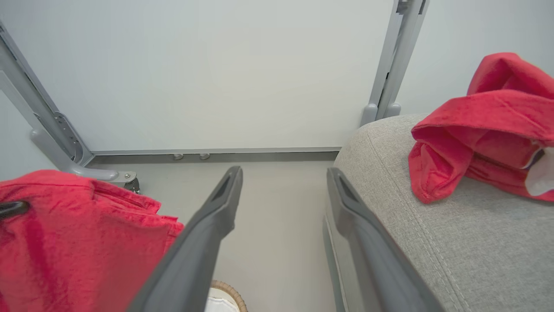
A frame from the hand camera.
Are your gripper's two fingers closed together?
No, they are apart.

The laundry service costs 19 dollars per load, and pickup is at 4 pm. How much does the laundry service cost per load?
The laundry service costs 19 dollars per load.

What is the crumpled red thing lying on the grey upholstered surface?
It is a piece of red fabric, possibly a garment.

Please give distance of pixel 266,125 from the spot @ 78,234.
about 54 centimetres

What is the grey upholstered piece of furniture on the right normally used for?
It is normally used for sitting on.

